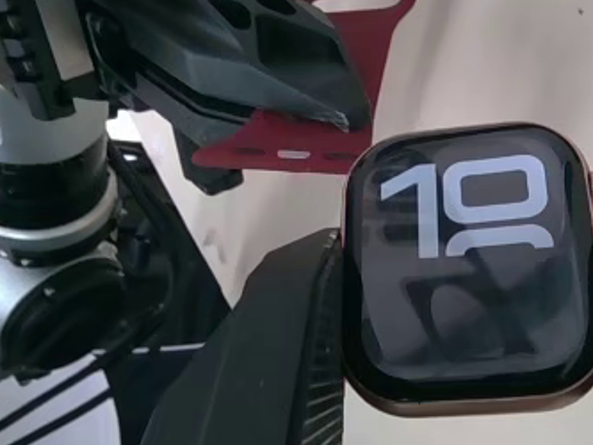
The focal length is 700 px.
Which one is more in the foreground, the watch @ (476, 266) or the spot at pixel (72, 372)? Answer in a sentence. Looking at the watch @ (476, 266) and the spot at pixel (72, 372), what sits nearer the lens is the watch @ (476, 266).
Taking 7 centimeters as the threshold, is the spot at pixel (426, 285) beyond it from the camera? yes
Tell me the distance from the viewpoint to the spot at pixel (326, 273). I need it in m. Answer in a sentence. The spot at pixel (326, 273) lies at roughly 0.085 meters from the camera.
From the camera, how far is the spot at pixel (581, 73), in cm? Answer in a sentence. The camera sees the spot at pixel (581, 73) at a depth of 17.8 centimeters.
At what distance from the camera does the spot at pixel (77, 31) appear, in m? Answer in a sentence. In this image, the depth of the spot at pixel (77, 31) is roughly 0.148 meters.
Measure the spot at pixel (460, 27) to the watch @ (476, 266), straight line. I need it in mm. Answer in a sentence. Measured in 3D, the distance from the spot at pixel (460, 27) to the watch @ (476, 266) is 161 millimeters.
